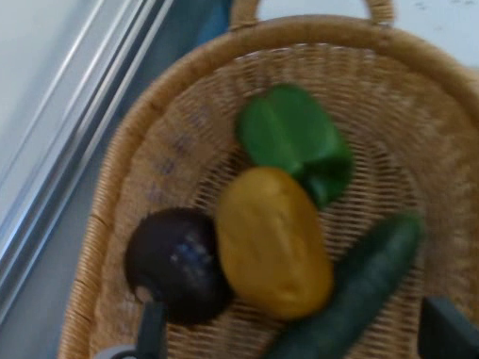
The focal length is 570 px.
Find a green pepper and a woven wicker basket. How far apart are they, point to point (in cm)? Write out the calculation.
Green pepper: pixel (287, 131), depth ~ 38.7 cm
Woven wicker basket: pixel (405, 105), depth ~ 41.0 cm
Difference in the image plane ~ 9.1 cm
Depth difference = 41.0 - 38.7 = 2.3 cm
Distance = sqrt(difference in the image plane**2 + depth difference**2) = sqrt(9.1**2 + 2.3**2) = 9.4 cm
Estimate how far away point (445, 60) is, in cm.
36.5
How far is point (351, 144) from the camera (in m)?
0.437
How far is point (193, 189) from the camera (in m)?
0.461
